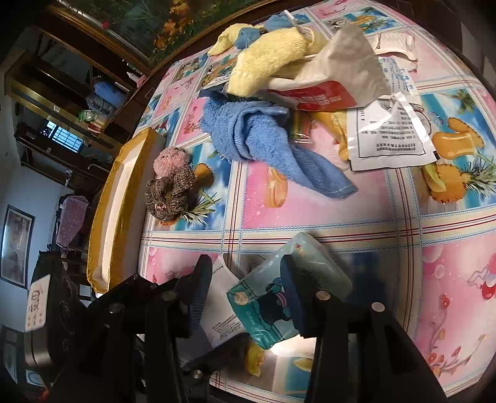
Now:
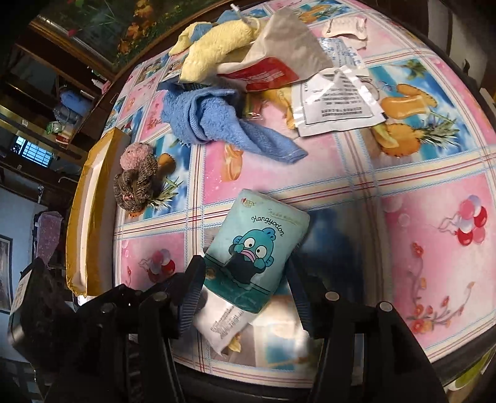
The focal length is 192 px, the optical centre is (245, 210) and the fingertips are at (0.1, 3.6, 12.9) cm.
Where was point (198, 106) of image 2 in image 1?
[244, 123]
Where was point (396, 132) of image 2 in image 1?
[445, 174]
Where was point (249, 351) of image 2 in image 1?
[268, 377]
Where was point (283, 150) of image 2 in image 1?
[333, 183]
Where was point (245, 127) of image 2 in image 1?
[297, 155]
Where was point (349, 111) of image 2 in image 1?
[403, 147]
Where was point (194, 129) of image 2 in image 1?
[238, 147]
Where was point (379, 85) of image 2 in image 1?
[431, 116]
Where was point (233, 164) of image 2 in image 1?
[277, 189]
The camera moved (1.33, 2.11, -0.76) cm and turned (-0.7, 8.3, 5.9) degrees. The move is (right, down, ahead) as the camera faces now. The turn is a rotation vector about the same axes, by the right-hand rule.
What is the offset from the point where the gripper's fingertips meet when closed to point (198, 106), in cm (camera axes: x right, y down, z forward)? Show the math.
In image 1: (244, 123)
Lens distortion: too large to triangulate
Depth ≈ 14.7 cm
Right of the camera ≈ -4.2 cm
Down from the camera ≈ -9.1 cm
Offset = (right, down, depth) - fingertips = (-4.2, -9.1, 14.7) - (0.1, 3.6, 12.9) = (-4.3, -12.7, 1.8) cm
Would the fingertips close on that exact spot? no
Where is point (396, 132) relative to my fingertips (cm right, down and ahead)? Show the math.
In image 1: (445, 174)
Lens distortion: too large to triangulate
Depth ≈ 11.4 cm
Right of the camera ≈ 12.8 cm
Down from the camera ≈ -6.6 cm
Offset = (right, down, depth) - fingertips = (12.8, -6.6, 11.4) - (0.1, 3.6, 12.9) = (12.7, -10.2, -1.5) cm
Would the fingertips close on that exact spot? no
